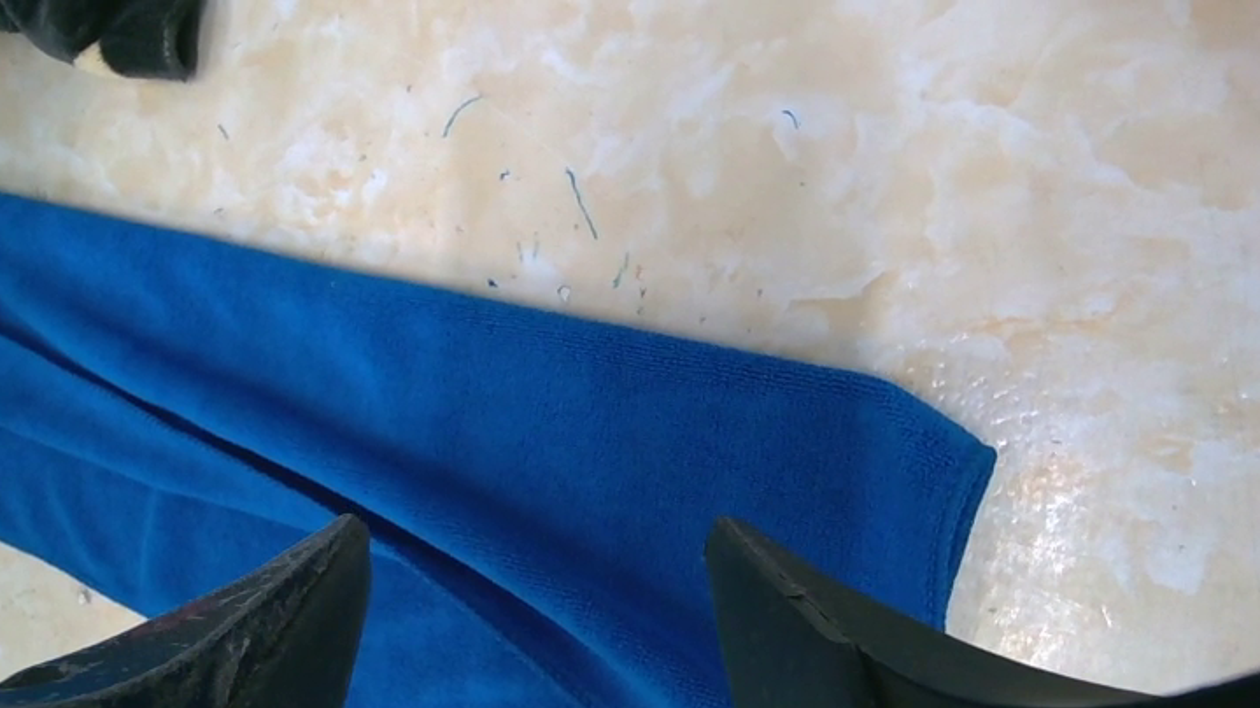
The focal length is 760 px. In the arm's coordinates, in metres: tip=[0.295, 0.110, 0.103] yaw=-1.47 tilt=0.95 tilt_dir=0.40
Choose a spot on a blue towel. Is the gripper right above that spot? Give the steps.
Blue towel: pixel (142, 393)
Where the gripper would land: (653, 501)
Gap right in the picture ~ -0.200 m
Gap up in the picture ~ 0.035 m
Picture right, in the arm's axes = (cos(yaw), sin(yaw)) = (cos(-1.47), sin(-1.47)) = (0.101, -0.995)
Picture up, in the arm's axes = (-sin(yaw), cos(yaw)) = (0.995, 0.101)
Move = gap right * picture right + gap up * picture up = -0.200 * (0.101, -0.995) + 0.035 * (0.995, 0.101) = (0.015, 0.203) m
New position = tip + move = (0.295, 0.110) + (0.015, 0.203) = (0.310, 0.313) m
Distance to move = sqrt(0.015**2 + 0.203**2) = 0.204 m
Lined up (within 0.02 m)? 0.204 >= 0.02, so no
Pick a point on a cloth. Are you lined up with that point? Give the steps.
Cloth: pixel (132, 39)
Where the gripper would land: (653, 501)
Gap right in the picture ~ -0.194 m
Gap up in the picture ~ 0.166 m
Picture right, in the arm's axes = (cos(yaw), sin(yaw)) = (cos(-1.47), sin(-1.47)) = (0.101, -0.995)
Picture up, in the arm's axes = (-sin(yaw), cos(yaw)) = (0.995, 0.101)
Move = gap right * picture right + gap up * picture up = -0.194 * (0.101, -0.995) + 0.166 * (0.995, 0.101) = (0.146, 0.210) m
New position = tip + move = (0.295, 0.110) + (0.146, 0.210) = (0.441, 0.320) m
Distance to move = sqrt(0.146**2 + 0.210**2) = 0.256 m
Lined up (within 0.02 m)? 0.256 >= 0.02, so no
